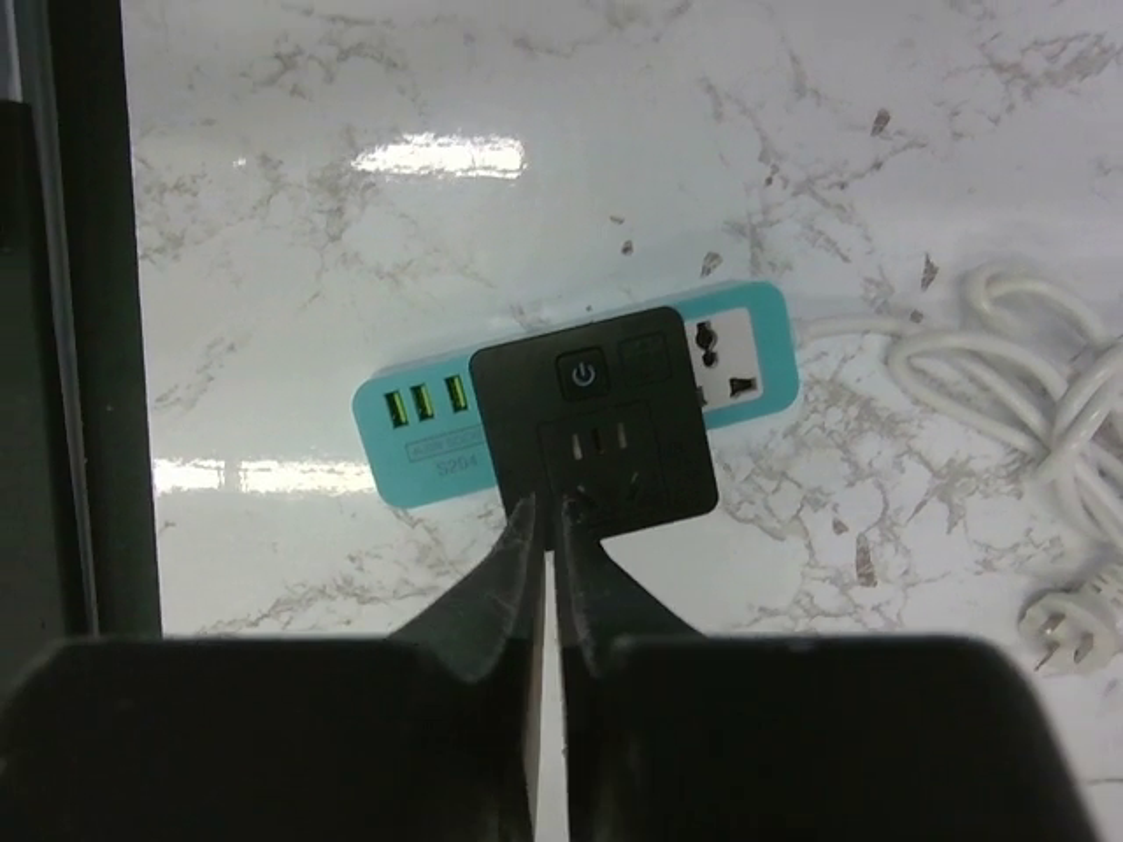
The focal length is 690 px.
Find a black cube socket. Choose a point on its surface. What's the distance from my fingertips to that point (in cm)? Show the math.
Where the fingertips would meet: at (549, 518), depth ≈ 14.9 cm
Black cube socket: at (590, 411), depth ≈ 18.4 cm
Ahead = object depth - fingertip depth = 18.4 - 14.9 = 3.5 cm
Right of the fingertips ≈ 1.0 cm
Down from the fingertips ≈ -2.4 cm
Straight-line distance = sqrt(ahead^2 + right^2 + down^2) = sqrt(3.5^2 + 1.0^2 + (-2.4)^2) = 4.4 cm
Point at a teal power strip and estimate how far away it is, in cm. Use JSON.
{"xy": [414, 411], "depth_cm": 24.1}
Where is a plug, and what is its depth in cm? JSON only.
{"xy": [1071, 623], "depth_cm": 29.2}
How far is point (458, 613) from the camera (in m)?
0.088
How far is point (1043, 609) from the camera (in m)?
0.302
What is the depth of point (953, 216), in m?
0.275
